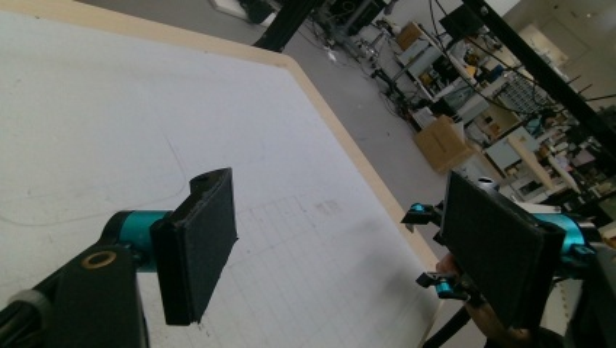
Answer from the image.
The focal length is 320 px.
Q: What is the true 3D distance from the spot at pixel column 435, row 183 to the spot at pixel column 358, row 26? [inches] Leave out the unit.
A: 79
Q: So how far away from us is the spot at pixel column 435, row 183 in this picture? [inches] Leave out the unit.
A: 112
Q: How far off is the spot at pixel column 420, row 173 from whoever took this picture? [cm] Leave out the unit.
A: 276
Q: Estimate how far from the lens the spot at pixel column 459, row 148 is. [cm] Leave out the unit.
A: 293
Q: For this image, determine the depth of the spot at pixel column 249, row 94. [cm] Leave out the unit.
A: 49
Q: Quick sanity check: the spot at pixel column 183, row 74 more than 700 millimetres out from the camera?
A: No.
